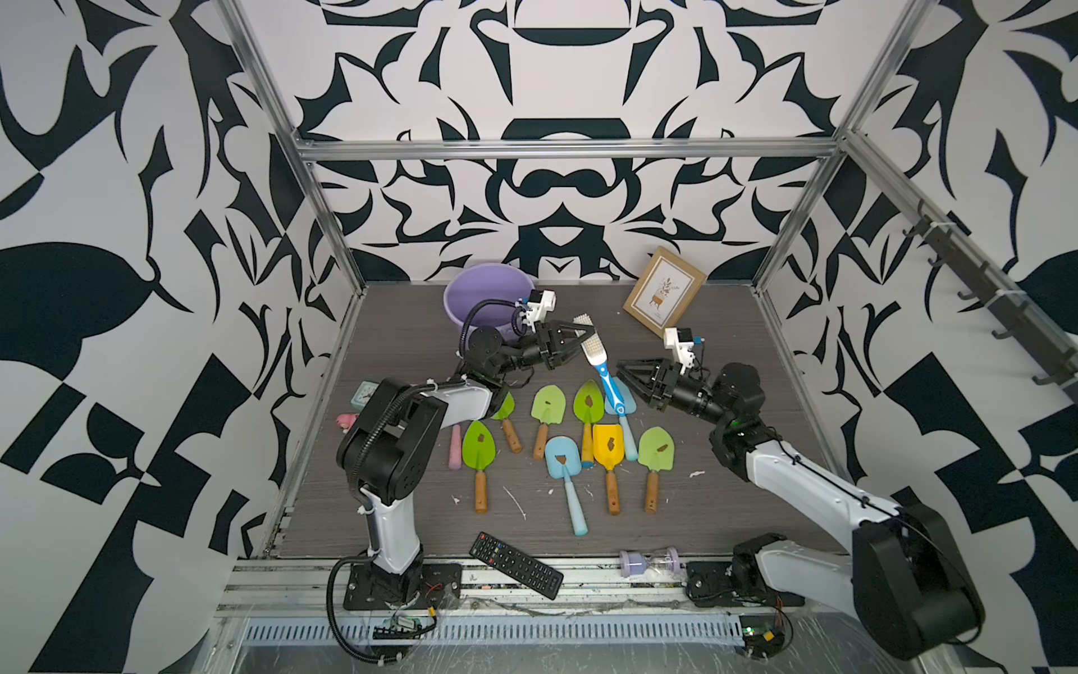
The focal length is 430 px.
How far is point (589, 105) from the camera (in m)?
0.884
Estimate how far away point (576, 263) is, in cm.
122.2
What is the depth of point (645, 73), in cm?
84.2
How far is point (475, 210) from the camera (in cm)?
109.4
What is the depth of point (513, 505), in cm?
84.7
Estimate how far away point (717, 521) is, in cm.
83.1
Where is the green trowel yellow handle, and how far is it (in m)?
(588, 400), 0.988 m
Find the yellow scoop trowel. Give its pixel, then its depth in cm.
(608, 440), 92.4 cm
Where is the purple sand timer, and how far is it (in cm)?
(630, 563), 74.9 cm
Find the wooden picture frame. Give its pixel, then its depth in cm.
(668, 287), 108.3 cm
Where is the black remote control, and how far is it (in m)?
(523, 568), 0.758 m
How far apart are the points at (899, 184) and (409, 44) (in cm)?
93.6
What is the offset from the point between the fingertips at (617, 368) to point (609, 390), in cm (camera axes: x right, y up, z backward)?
-1.5, -3.8, 0.7
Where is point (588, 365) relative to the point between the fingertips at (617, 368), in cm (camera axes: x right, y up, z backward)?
-5.1, 0.4, -0.6
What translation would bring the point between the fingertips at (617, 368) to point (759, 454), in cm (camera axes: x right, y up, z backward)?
17.1, -10.5, 15.9
